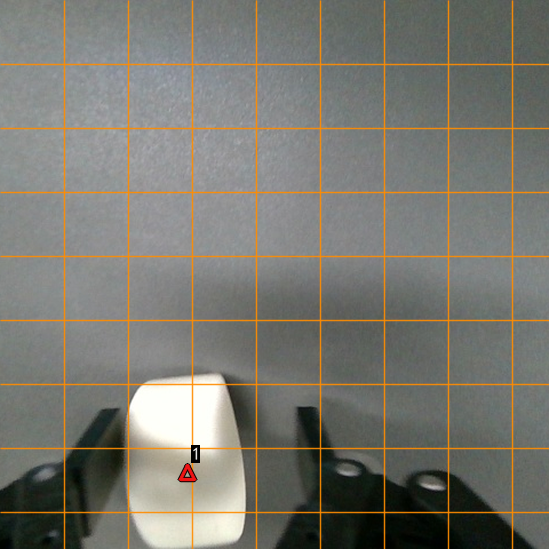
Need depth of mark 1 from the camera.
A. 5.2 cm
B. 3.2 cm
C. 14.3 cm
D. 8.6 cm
C. 14.3 cm
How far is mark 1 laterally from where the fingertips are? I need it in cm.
0.6 cm left.
